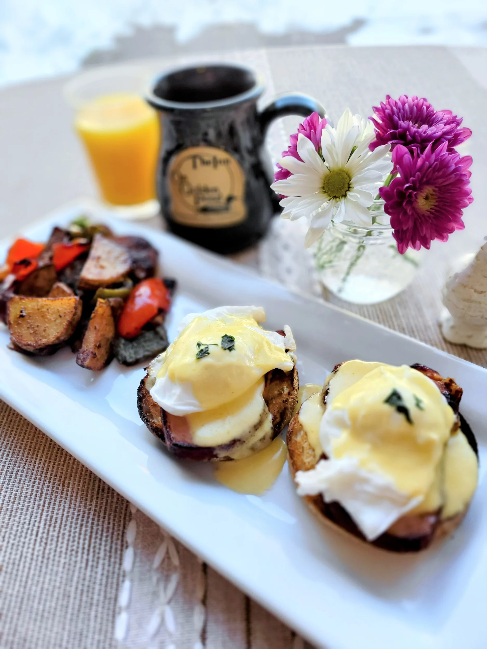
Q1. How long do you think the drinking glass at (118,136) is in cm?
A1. 12.8 cm, roughly.

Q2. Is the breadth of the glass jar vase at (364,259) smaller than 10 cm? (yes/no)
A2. yes

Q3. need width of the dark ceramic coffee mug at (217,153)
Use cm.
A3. About 11.8 cm.

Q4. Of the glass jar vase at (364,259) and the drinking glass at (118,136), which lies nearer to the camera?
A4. I'd say the glass jar vase.

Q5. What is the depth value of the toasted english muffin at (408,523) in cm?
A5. The toasted english muffin at (408,523) sits about 28.1 cm away.

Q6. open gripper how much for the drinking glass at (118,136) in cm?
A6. Around 6.4 cm, I'd say.

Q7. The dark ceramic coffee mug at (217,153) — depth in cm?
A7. Approximately 43.9 cm.

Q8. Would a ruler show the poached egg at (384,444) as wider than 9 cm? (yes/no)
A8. no

